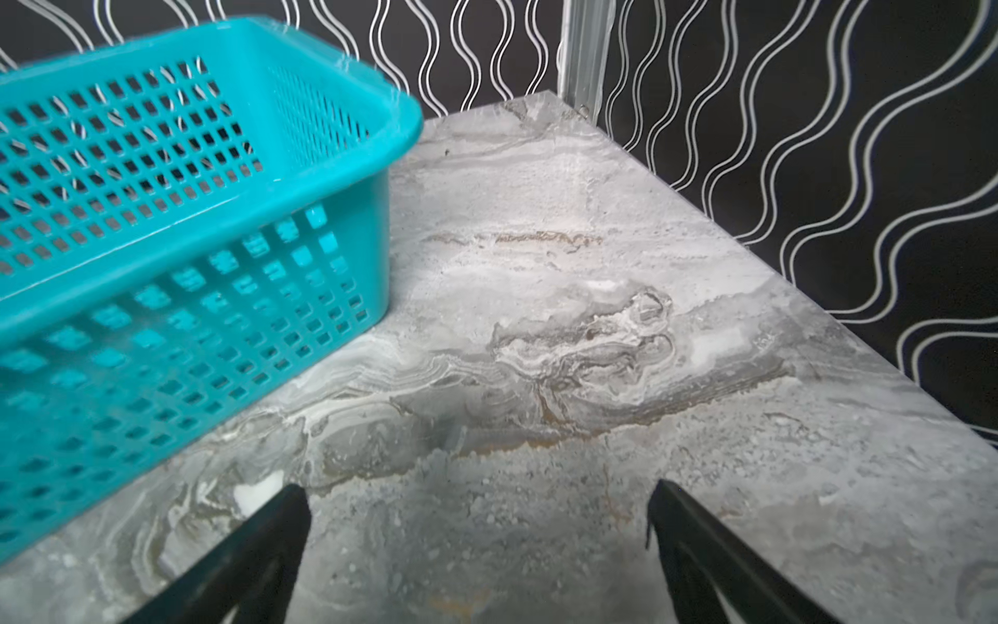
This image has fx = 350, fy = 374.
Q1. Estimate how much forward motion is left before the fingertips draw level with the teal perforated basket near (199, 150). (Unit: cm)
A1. 24.4cm in the pointing direction.

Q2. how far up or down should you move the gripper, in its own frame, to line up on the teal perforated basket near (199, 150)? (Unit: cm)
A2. Shift 6.7cm up.

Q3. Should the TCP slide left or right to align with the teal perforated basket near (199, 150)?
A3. Hmm, left.

